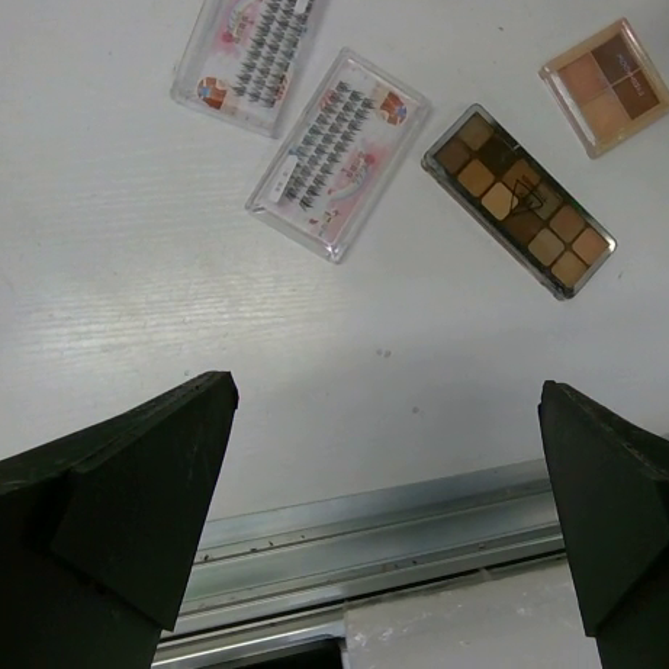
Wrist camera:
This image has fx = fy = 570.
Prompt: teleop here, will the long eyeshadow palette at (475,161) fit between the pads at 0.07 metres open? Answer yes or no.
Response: Yes.

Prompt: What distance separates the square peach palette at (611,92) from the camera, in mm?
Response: 375 millimetres.

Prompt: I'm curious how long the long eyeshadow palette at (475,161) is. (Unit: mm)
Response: 130 millimetres.

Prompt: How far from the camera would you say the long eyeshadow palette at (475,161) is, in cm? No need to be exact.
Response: 36 centimetres.

